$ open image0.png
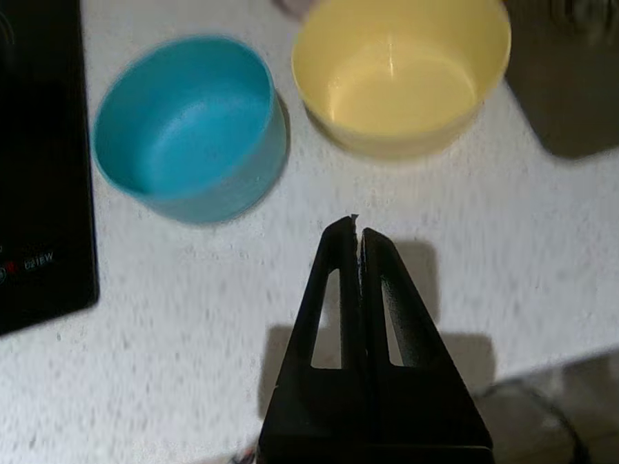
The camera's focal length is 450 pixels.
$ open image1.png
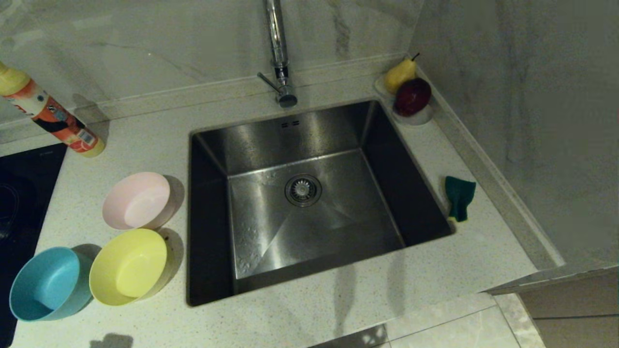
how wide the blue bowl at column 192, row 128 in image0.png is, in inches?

4.9 inches

